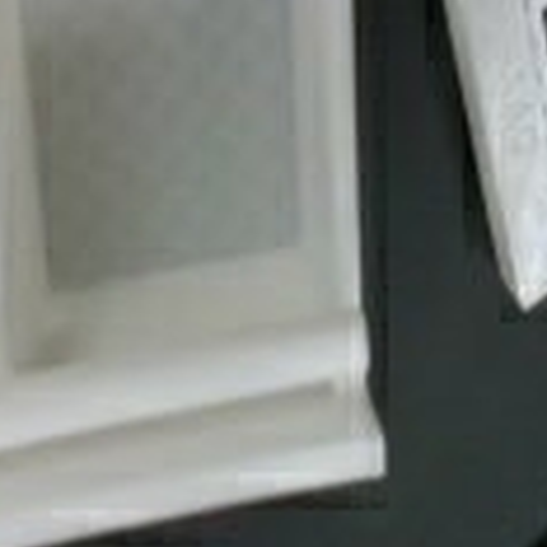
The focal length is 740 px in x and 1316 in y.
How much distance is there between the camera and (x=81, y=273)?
167 mm

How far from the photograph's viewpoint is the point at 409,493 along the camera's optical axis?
190 millimetres

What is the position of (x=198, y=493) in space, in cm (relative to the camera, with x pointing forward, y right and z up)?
(11.7, -1.2, -1.9)

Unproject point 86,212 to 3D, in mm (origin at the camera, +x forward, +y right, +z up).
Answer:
(164, -42, 8)

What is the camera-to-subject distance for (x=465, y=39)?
0.521 feet

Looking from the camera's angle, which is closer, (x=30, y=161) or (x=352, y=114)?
(x=352, y=114)

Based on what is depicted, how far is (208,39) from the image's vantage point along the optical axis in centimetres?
15.9

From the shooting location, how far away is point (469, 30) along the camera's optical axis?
0.16 metres

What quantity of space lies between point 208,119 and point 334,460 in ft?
0.20

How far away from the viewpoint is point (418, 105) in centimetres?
17.1

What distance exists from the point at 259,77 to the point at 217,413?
0.184 ft

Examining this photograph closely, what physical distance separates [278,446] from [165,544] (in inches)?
2.91

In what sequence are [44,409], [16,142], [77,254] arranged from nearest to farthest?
[44,409], [16,142], [77,254]

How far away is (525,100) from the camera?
0.528ft

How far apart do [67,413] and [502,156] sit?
0.319 ft

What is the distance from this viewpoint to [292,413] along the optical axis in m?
0.12

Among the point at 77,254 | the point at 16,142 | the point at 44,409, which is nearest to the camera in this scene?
the point at 44,409

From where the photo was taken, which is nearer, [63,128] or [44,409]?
[44,409]

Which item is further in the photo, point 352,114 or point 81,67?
point 81,67

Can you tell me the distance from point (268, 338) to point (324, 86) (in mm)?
27

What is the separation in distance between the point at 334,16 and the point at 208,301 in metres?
0.05

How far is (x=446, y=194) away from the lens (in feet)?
0.58

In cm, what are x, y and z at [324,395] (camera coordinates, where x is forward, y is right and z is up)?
(12.2, 0.8, -1.1)
